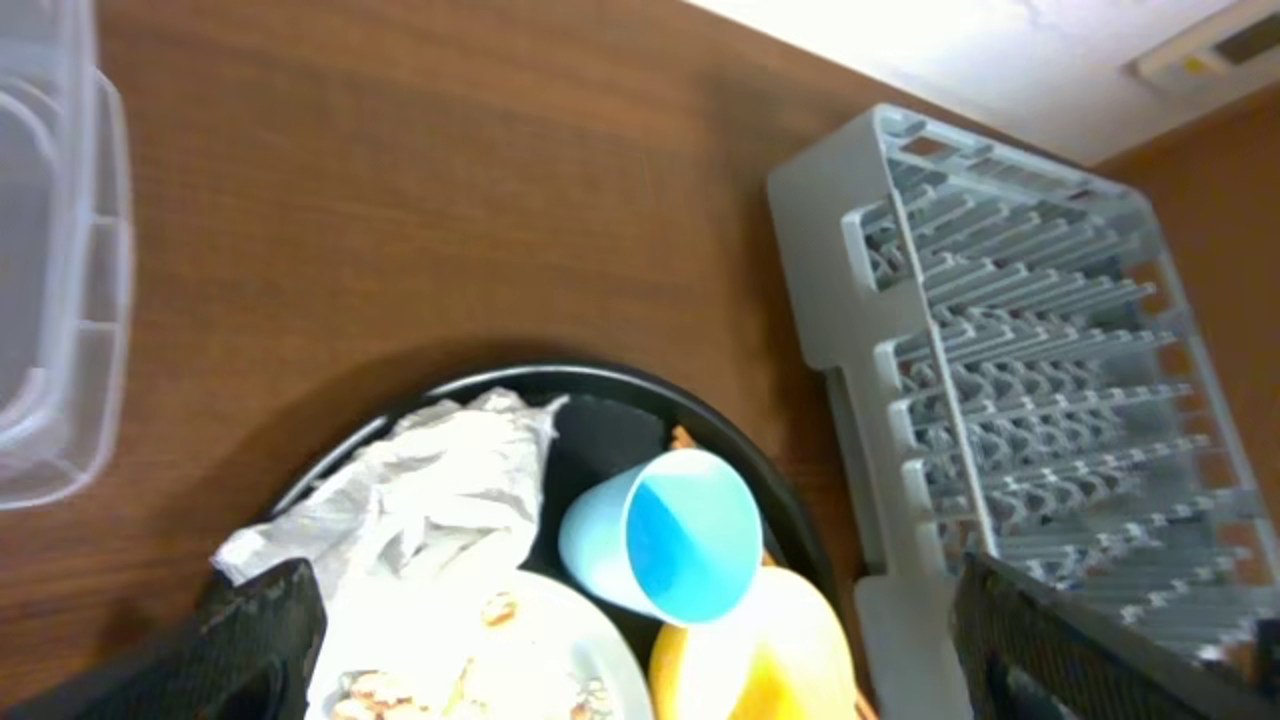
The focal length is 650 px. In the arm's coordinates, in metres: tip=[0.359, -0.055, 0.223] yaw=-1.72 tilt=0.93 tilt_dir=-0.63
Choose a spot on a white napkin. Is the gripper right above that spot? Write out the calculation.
White napkin: pixel (411, 529)
Where the gripper would land: (370, 585)
Gap right in the image ~ 0.012 m
Gap up in the image ~ 0.022 m
Image right, in the arm's axes = (cos(yaw), sin(yaw)) = (cos(-1.72), sin(-1.72)) = (-0.149, -0.989)
Image up, in the arm's axes = (-sin(yaw), cos(yaw)) = (0.989, -0.149)
Move = gap right * image right + gap up * image up = 0.012 * (-0.149, -0.989) + 0.022 * (0.989, -0.149) = (0.020, -0.015) m
Target = tip + move = (0.359, -0.055) + (0.020, -0.015) = (0.379, -0.070) m
Length of the move = sqrt(0.020**2 + (-0.015)**2) = 0.025 m
Lined up (within 0.02 m)? 0.025 >= 0.02, so no
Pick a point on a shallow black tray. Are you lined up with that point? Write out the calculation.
Shallow black tray: pixel (625, 411)
Where the gripper would land: (370, 585)
Gap right in the image ~ 0.134 m
Gap up in the image ~ 0.098 m
Image right, in the arm's axes = (cos(yaw), sin(yaw)) = (cos(-1.72), sin(-1.72)) = (-0.149, -0.989)
Image up, in the arm's axes = (-sin(yaw), cos(yaw)) = (0.989, -0.149)
Move = gap right * image right + gap up * image up = 0.134 * (-0.149, -0.989) + 0.098 * (0.989, -0.149) = (0.077, -0.147) m
Target = tip + move = (0.359, -0.055) + (0.077, -0.147) = (0.436, -0.202) m
Length of the move = sqrt(0.077**2 + (-0.147)**2) = 0.166 m
Lined up (within 0.02 m)? 0.166 >= 0.02, so no
